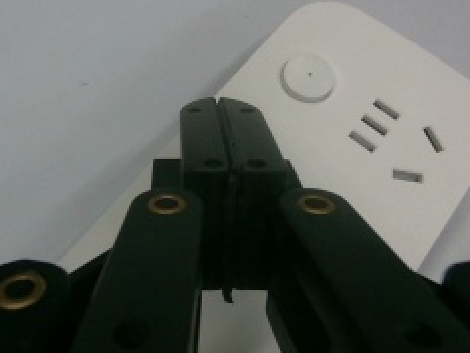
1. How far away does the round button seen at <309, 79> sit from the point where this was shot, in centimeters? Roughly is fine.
13 centimeters, roughly.
